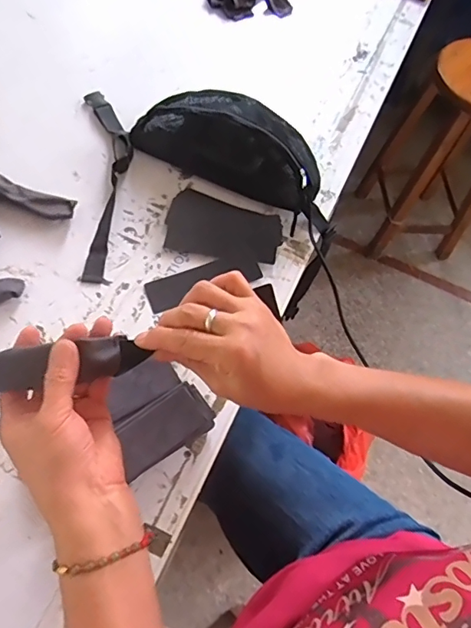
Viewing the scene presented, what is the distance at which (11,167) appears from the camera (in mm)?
697

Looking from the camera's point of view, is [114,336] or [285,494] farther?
[285,494]

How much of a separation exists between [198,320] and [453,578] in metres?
0.243

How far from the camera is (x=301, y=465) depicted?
613 mm

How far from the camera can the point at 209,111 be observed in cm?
64.8

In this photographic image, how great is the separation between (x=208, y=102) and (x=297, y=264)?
0.259 meters

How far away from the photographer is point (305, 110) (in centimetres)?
79.6

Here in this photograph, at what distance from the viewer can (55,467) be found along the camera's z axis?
1.107 ft

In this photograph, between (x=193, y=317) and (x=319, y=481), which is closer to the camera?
(x=193, y=317)

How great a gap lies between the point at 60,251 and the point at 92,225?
0.182 ft

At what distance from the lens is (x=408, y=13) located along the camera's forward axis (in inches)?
37.13

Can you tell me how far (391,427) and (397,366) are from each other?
1.154 m

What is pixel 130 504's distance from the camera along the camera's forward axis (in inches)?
14.31

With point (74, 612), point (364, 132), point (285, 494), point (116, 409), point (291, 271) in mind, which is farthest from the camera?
point (364, 132)

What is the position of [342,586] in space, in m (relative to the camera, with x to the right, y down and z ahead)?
(0.088, 0.221, 0.396)

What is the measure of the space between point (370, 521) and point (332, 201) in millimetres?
439

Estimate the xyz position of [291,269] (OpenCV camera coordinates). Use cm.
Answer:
(7.8, -6.2, 66.0)

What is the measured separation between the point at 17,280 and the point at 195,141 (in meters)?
0.299

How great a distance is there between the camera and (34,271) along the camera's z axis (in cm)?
62.1

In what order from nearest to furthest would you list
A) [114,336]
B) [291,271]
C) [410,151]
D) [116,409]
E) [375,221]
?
[114,336] < [116,409] < [291,271] < [410,151] < [375,221]

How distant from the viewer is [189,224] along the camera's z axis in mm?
664

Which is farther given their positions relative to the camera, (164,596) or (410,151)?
(410,151)

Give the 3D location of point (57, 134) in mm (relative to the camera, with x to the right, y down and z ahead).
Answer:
(-262, -268, 726)
